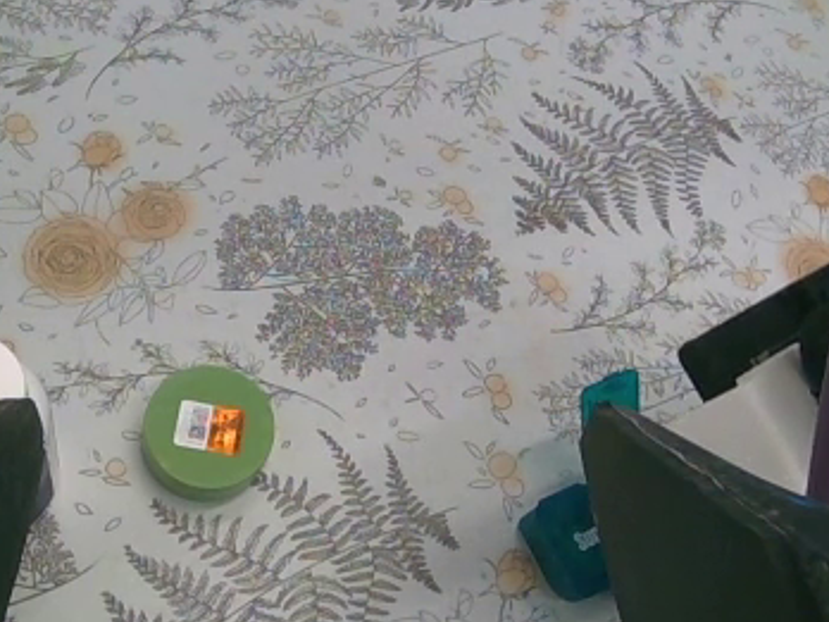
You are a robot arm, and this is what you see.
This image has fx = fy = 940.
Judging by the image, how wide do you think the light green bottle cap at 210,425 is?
Close to 4.8 centimetres.

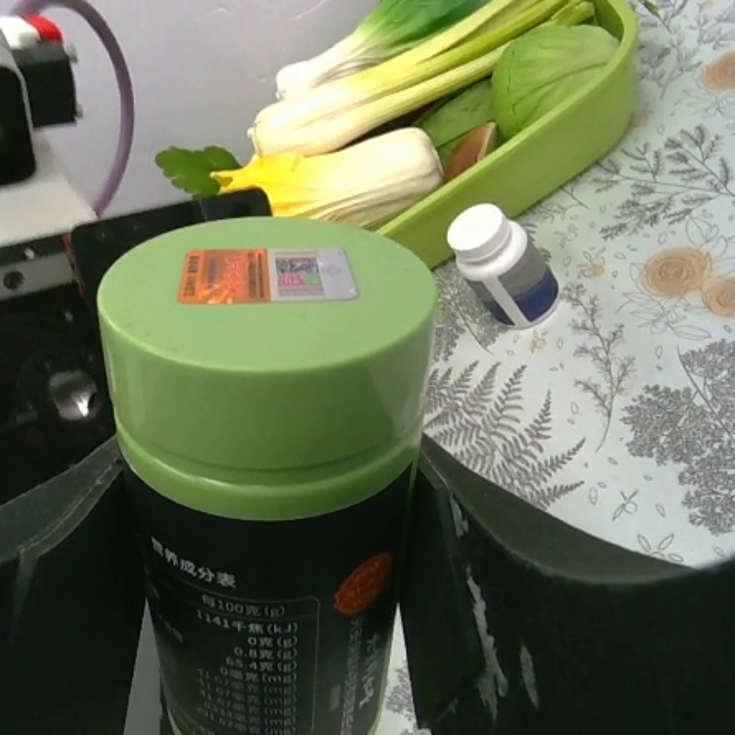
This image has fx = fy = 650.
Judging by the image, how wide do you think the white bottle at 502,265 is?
Close to 4.7 centimetres.

